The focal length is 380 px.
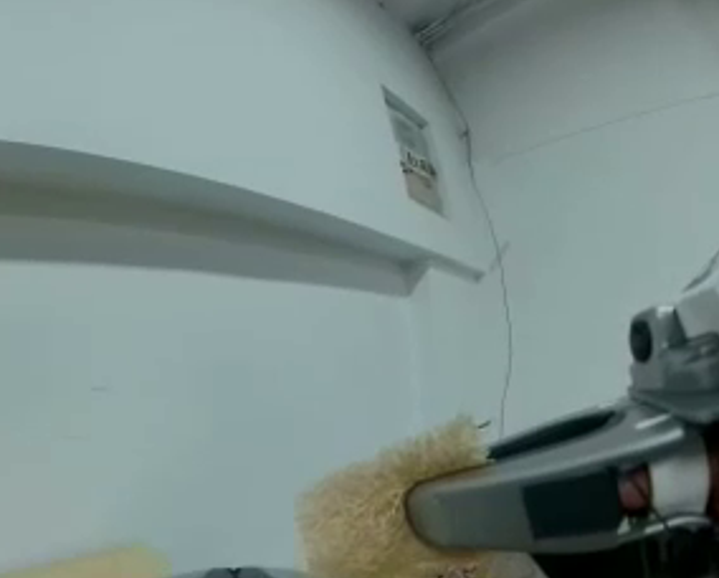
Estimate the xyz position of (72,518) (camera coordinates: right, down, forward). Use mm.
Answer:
(-505, 418, 477)

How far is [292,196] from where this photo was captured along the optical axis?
3.221 ft

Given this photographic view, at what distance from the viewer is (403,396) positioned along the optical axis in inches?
61.08

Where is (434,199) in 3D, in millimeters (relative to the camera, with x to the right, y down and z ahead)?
(345, -409, 1852)

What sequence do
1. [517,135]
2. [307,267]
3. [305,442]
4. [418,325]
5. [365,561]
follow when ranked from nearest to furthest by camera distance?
[365,561] → [305,442] → [307,267] → [418,325] → [517,135]

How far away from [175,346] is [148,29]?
0.754 metres

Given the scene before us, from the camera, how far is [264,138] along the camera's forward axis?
957mm

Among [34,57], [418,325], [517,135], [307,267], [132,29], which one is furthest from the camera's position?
[517,135]

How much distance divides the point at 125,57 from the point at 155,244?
0.422 m

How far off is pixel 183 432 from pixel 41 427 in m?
0.312

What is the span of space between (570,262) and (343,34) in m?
1.464

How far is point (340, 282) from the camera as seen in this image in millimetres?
1337

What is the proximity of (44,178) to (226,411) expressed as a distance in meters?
0.656

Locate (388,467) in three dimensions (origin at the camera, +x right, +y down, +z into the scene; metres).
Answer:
(0.016, 0.074, 0.156)

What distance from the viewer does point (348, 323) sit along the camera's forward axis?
132.2 cm

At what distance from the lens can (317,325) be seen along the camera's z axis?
1.187m

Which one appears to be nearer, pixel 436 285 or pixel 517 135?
pixel 436 285

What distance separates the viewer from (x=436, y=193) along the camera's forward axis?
1.899 m

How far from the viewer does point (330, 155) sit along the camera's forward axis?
1.184 meters

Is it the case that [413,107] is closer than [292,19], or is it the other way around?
[292,19]

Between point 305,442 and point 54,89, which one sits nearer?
point 54,89

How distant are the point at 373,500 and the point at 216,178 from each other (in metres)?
0.780

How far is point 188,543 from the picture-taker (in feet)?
2.176
